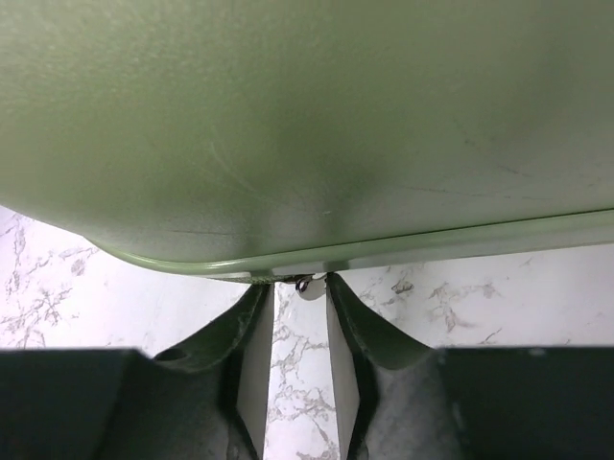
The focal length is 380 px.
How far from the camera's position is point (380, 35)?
0.05 meters

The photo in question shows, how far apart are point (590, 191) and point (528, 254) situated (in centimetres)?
16.7

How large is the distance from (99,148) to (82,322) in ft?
0.89

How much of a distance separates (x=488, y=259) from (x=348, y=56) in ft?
0.69

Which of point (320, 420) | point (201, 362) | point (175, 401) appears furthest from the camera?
point (320, 420)

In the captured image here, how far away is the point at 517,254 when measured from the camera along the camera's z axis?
22.4 cm

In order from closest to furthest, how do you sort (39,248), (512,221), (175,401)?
(175,401), (512,221), (39,248)

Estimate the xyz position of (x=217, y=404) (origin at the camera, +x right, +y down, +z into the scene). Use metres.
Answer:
(-0.013, 0.025, 0.054)

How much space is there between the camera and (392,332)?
8.9 centimetres

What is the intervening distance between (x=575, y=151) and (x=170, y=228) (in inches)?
3.19

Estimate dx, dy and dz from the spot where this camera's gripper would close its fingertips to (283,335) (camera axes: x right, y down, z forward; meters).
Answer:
(-0.012, 0.048, 0.095)

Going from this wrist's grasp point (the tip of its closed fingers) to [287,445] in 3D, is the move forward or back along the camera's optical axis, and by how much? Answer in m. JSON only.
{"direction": "forward", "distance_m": 0.079}

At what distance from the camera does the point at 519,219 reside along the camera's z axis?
0.291 feet

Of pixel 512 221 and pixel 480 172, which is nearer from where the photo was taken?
pixel 480 172

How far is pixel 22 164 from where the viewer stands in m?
0.06

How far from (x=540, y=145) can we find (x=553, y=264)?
193 mm

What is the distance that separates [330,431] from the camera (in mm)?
224

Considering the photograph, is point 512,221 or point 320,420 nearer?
point 512,221

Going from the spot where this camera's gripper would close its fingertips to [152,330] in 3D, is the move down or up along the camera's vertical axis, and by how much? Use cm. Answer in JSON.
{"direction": "down", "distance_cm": 5.0}

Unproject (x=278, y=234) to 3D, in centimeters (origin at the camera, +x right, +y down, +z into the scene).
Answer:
(-0.6, 0.1, 9.0)

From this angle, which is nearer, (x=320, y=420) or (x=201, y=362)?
(x=201, y=362)

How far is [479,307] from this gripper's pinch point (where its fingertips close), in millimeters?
131

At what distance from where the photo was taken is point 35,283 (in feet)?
0.98

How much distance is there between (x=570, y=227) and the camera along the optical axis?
0.09 m

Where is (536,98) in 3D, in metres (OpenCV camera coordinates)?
(0.033, -0.019, 0.054)

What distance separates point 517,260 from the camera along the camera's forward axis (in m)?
0.22
